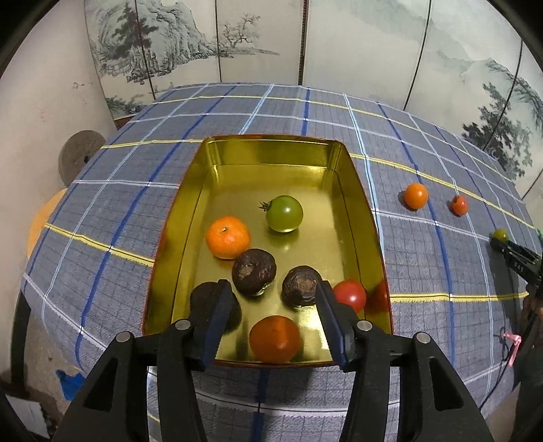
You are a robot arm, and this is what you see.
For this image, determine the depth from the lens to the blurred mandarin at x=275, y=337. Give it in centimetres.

Around 13.2 cm.

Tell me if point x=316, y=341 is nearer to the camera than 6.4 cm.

no

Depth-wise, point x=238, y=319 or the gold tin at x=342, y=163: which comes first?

Point x=238, y=319 is nearer the lens.

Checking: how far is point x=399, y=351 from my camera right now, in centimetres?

6.1 cm or so.

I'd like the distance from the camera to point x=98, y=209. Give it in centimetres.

23.2 cm or so.

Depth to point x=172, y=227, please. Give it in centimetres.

Depth: 17.1 cm.

